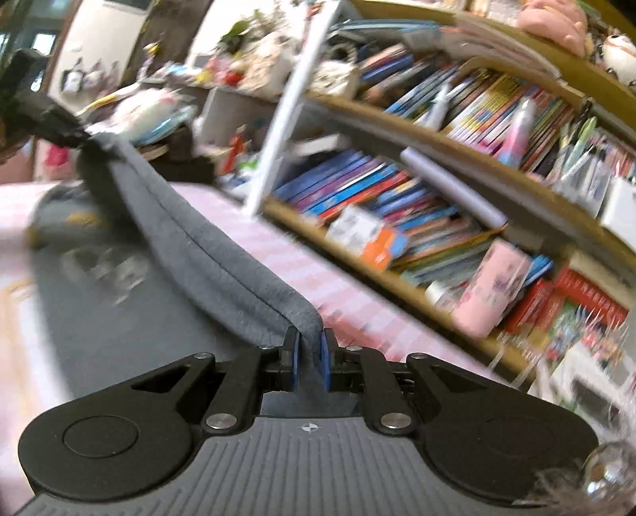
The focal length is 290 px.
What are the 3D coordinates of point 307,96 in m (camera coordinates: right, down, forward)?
(0.001, -0.393, 0.617)

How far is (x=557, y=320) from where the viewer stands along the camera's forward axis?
418 millimetres

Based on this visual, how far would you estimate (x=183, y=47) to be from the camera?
1340 millimetres

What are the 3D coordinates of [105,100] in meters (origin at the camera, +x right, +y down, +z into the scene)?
(-0.572, -0.464, 0.596)

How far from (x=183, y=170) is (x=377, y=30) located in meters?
0.609

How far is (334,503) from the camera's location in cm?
3.5

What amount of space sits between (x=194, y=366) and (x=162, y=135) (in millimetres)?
767

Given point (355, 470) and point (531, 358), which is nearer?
point (355, 470)

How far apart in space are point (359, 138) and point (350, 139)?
25 millimetres

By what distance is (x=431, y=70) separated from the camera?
505 millimetres

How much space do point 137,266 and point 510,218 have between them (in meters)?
0.679

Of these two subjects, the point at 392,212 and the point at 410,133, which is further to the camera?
the point at 392,212

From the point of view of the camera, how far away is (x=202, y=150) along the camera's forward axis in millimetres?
828

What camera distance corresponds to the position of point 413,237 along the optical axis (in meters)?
0.584

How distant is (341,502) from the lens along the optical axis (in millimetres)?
35

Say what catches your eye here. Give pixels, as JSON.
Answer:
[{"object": "grey fleece garment", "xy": [199, 246]}]

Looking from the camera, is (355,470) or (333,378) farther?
(333,378)

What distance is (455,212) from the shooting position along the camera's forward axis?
52.7 cm
